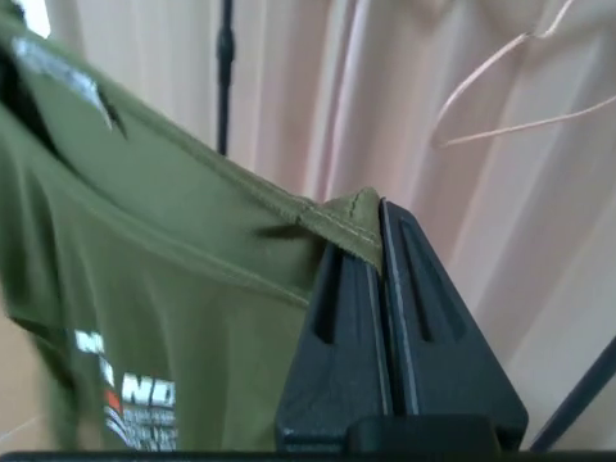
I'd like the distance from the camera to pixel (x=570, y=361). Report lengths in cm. 65.0 centimeters.
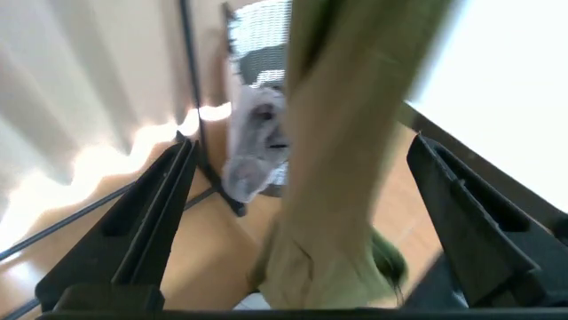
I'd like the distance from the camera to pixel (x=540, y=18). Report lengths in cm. 79.4 centimeters.
